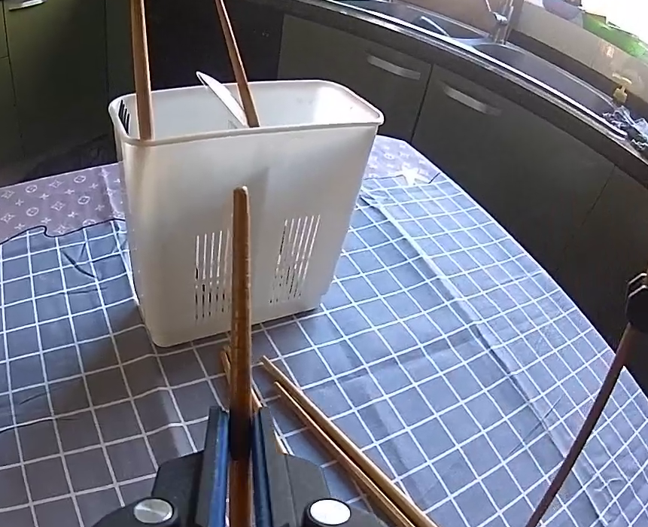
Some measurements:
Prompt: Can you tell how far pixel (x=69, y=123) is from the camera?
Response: 160.7 centimetres

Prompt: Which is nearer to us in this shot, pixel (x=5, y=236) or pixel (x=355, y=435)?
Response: pixel (x=355, y=435)

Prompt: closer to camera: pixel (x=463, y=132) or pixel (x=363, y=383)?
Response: pixel (x=363, y=383)

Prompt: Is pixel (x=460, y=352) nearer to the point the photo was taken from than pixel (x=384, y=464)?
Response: no

